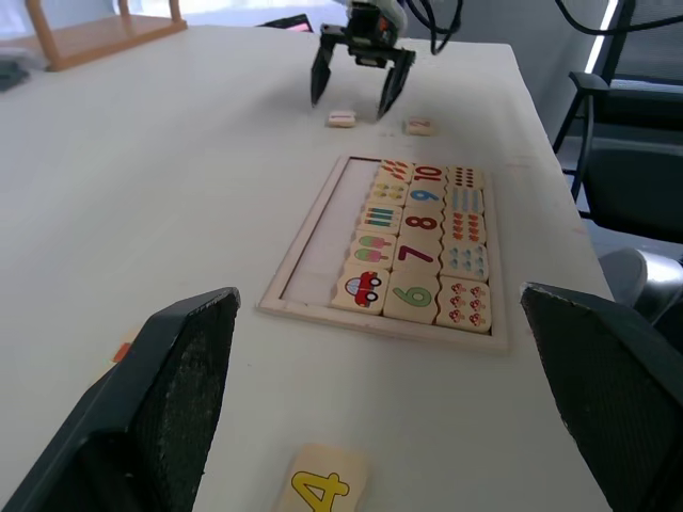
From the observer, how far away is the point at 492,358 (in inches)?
7.95

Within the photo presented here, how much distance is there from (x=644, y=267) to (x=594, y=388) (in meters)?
0.433

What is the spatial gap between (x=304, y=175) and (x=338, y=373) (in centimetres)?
19.3

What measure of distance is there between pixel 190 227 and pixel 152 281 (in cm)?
5.4

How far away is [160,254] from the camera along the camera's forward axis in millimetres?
256

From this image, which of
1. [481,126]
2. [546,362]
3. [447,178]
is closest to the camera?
[546,362]

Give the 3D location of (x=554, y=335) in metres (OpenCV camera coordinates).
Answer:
(0.044, 0.017, 0.088)

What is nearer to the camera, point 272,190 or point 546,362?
point 546,362

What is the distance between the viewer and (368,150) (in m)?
0.385

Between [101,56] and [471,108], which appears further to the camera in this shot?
[101,56]

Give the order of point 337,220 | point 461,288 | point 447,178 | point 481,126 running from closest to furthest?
point 461,288, point 337,220, point 447,178, point 481,126

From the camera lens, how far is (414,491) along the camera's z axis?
0.503ft

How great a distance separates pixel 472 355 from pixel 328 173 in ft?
0.653

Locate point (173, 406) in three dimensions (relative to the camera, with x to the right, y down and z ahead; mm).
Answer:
(-26, 23, 64)

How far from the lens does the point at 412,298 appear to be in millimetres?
229

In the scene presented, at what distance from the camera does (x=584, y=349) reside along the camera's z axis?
3.02 inches

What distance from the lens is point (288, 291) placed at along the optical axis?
0.232 meters

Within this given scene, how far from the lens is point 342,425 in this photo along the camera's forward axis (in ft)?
0.568

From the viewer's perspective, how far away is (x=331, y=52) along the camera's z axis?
0.455 meters

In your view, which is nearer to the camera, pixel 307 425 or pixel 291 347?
pixel 307 425

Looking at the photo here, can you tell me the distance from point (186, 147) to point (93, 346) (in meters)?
0.227

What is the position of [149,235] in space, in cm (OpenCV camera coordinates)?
(-12.6, -1.3, 27.1)

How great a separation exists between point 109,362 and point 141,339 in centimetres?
15.2
